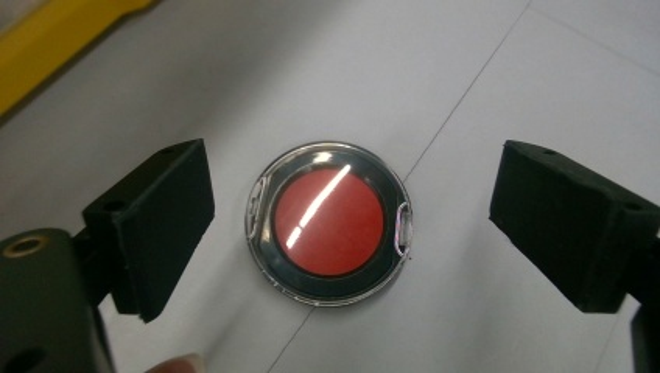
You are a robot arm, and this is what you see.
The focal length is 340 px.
Can I get the width of the red disc seen at (329, 210)? Tell me briefly.
About 1.6 inches, judging by the image.
Say the depth of the red disc seen at (329, 210). Answer in a sentence.
It's about 5.0 inches away.
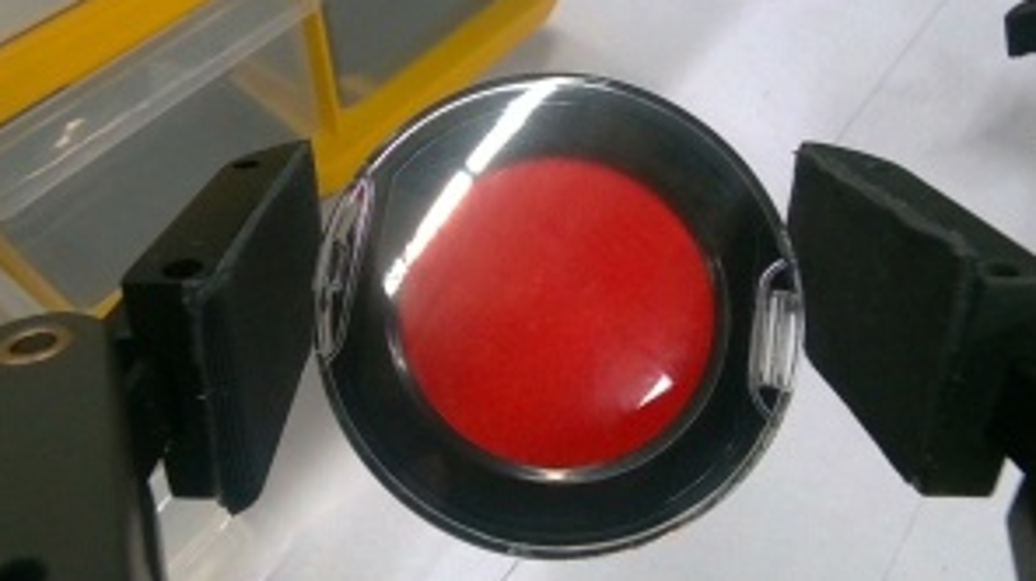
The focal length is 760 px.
Say the depth of the red disc seen at (551, 278). Answer in a sentence.
It's about 3.5 inches away.
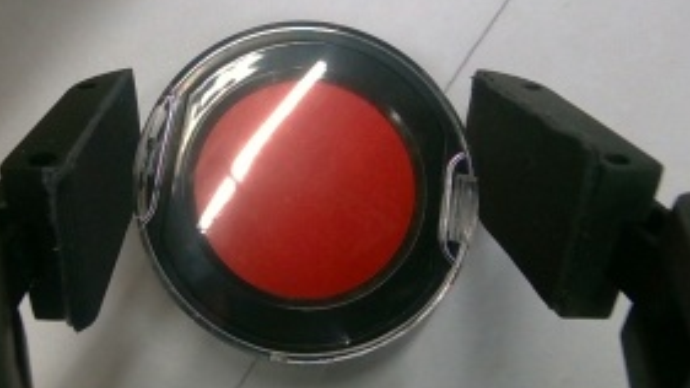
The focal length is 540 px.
Say the depth of the red disc seen at (305, 180). Answer in a sentence.
It's about 3.5 inches away.
